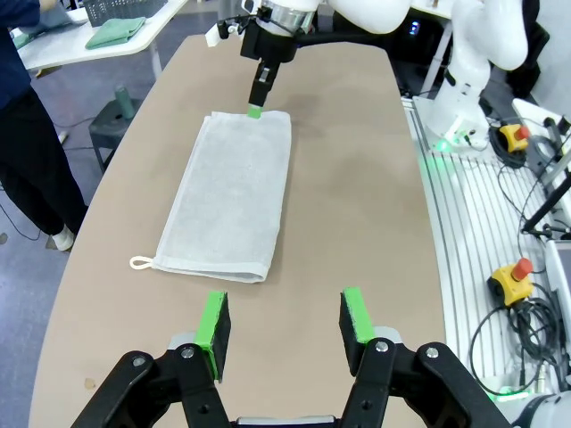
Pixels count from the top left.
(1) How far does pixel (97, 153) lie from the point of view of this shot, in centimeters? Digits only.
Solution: 138.4
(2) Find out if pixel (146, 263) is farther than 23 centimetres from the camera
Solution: Yes.
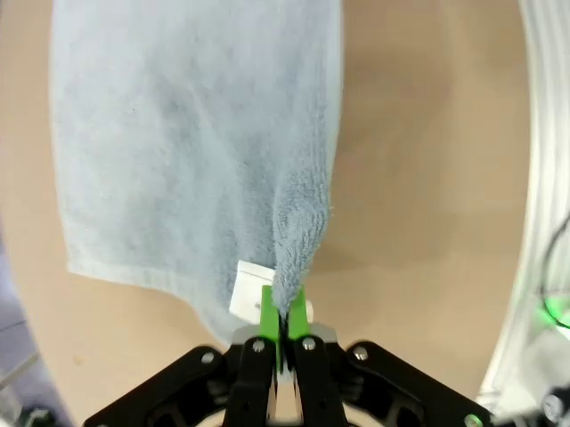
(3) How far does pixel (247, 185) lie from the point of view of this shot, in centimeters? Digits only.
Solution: 23.4
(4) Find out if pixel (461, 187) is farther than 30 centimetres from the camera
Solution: No.
